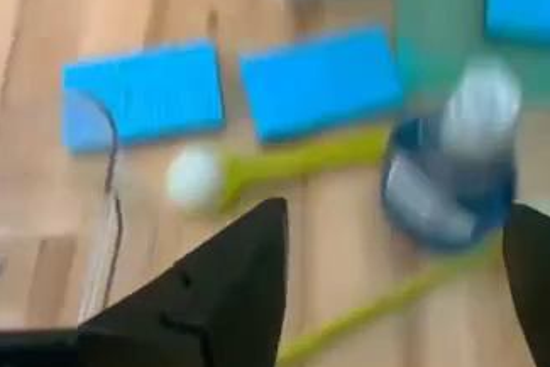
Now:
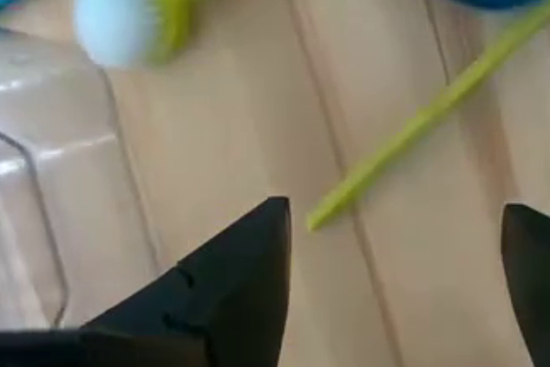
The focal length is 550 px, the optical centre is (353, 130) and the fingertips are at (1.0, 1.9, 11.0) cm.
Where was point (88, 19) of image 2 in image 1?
[176, 172]
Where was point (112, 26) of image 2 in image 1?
[191, 181]
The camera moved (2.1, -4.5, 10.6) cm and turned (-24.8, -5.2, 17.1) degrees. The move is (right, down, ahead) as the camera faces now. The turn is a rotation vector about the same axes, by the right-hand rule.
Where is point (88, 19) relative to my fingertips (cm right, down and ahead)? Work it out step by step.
In image 1: (176, 172)
Lens distortion: small
Corrected for the turn = (176, 172) rotated by (24.8, 5.2, -17.1) degrees = (208, -23)
Shift in x = 208 - 88 = 120 px
Pixels from centre = 208 - 353 = -145 px
Depth = (focal length × move right - pixels from centre × move ahead) / shift = (550 × 2.1 - (-145) × 10.6) / 120 = (1155 - (-1537)) / 120 = 2692 / 120 = 22.4 cm
Right of the camera = (x - centre x) × depth / focal length = (88 - 353) × 22.4 / 550 = -10.8 cm
Down from the camera = (y - centre y) × depth / focal length = (19 - 130) × 22.4 / 550 = -4.5 cm
Offset = (right, down, depth) - fingertips = (-10.8, -4.5, 22.4) - (1.0, 1.9, 11.0) = (-11.8, -6.4, 11.4) cm
Between the fingers? no
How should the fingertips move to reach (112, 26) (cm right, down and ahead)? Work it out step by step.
In image 1: (191, 181)
Lens distortion: small
Corrected for the turn = (191, 181) rotated by (24.8, 5.2, -17.1) degrees = (225, -19)
Shift in x = 225 - 112 = 113 px
Pixels from centre = 225 - 353 = -128 px
Depth = (focal length × move right - pixels from centre × move ahead) / shift = (550 × 2.1 - (-128) × 10.6) / 113 = (1155 - (-1356.8)) / 113 = 2511.8 / 113 = 22.2 cm
Right of the camera = (x - centre x) × depth / focal length = (112 - 353) × 22.2 / 550 = -9.7 cm
Down from the camera = (y - centre y) × depth / focal length = (26 - 130) × 22.2 / 550 = -4.2 cm
Offset = (right, down, depth) - fingertips = (-9.7, -4.2, 22.2) - (1.0, 1.9, 11.0) = (-10.7, -6.1, 11.2) cm
Between the fingers? no
